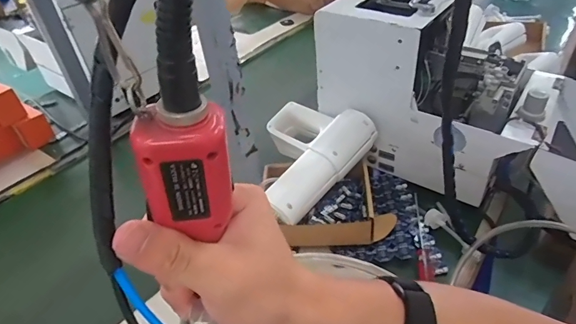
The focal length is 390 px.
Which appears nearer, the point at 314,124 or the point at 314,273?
the point at 314,273

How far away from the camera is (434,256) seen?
54.7 cm

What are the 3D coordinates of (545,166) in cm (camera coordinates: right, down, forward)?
(33.7, 0.6, 49.6)

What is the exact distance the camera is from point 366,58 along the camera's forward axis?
1.908 feet

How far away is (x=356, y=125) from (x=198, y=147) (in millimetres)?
457

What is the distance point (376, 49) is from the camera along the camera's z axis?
1.835 ft

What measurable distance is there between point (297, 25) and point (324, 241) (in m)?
0.848

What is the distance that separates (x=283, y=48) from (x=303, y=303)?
1.052 meters

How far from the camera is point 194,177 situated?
0.591 feet

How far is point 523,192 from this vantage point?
22.59 inches

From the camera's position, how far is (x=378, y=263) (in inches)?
21.52

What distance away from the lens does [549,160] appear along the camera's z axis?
0.488m

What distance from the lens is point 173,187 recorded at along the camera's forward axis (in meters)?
0.182

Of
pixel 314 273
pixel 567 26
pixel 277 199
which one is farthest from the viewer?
pixel 567 26

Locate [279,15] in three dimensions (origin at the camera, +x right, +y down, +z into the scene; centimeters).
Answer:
(-2.9, -52.6, 141.5)

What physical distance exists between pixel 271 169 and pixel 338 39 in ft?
0.773

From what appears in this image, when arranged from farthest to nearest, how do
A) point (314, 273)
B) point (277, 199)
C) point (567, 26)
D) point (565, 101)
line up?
1. point (567, 26)
2. point (565, 101)
3. point (277, 199)
4. point (314, 273)

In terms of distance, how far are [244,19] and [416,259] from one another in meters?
1.118

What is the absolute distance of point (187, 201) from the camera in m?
0.188

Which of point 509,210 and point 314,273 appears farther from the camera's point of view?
point 509,210

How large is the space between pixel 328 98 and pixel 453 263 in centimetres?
32.0

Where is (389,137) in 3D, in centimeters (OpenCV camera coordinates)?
(16.6, -3.9, 63.2)
